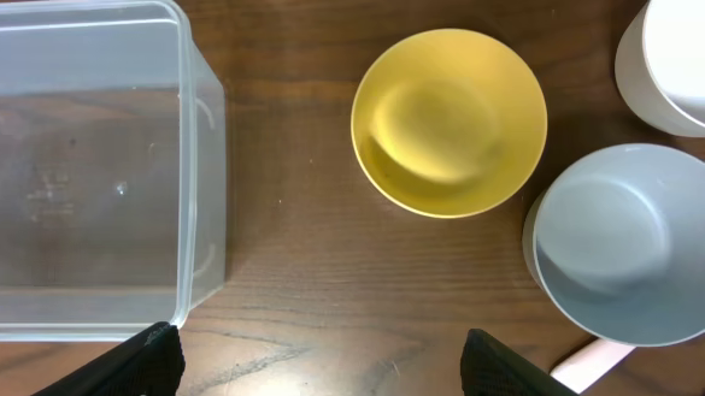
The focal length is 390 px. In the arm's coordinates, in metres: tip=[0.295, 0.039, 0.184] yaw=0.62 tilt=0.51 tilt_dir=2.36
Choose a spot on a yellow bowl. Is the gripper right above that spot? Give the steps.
Yellow bowl: at (448, 110)
Going straight down, the gripper lands at: (341, 281)
Error right in the picture ≈ 0.078 m
Error up in the picture ≈ 0.126 m
Picture right, in the arm's axes = (cos(yaw), sin(yaw)) = (cos(0.62), sin(0.62)) = (0.814, 0.581)
Picture up, in the arm's axes = (-sin(yaw), cos(yaw)) = (-0.581, 0.814)
Move = error right * picture right + error up * picture up = 0.078 * (0.814, 0.581) + 0.126 * (-0.581, 0.814) = (-0.010, 0.148) m
Target = tip + move = (0.295, 0.039) + (-0.010, 0.148) = (0.285, 0.187) m
Length of the move = sqrt((-0.010)^2 + 0.148^2) = 0.148 m
Lined up (within 0.02 m)? 0.148 >= 0.02, so no
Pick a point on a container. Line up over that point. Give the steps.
Container: at (80, 106)
Going straight down, the gripper lands at: (341, 281)
Error right in the picture ≈ -0.211 m
Error up in the picture ≈ 0.137 m
Picture right, in the arm's axes = (cos(yaw), sin(yaw)) = (cos(0.62), sin(0.62)) = (0.814, 0.581)
Picture up, in the arm's axes = (-sin(yaw), cos(yaw)) = (-0.581, 0.814)
Move = error right * picture right + error up * picture up = -0.211 * (0.814, 0.581) + 0.137 * (-0.581, 0.814) = (-0.251, -0.011) m
Target = tip + move = (0.295, 0.039) + (-0.251, -0.011) = (0.044, 0.028) m
Length of the move = sqrt((-0.251)^2 + (-0.011)^2) = 0.251 m
Lined up already (within 0.02 m)? 0.251 >= 0.02, so no
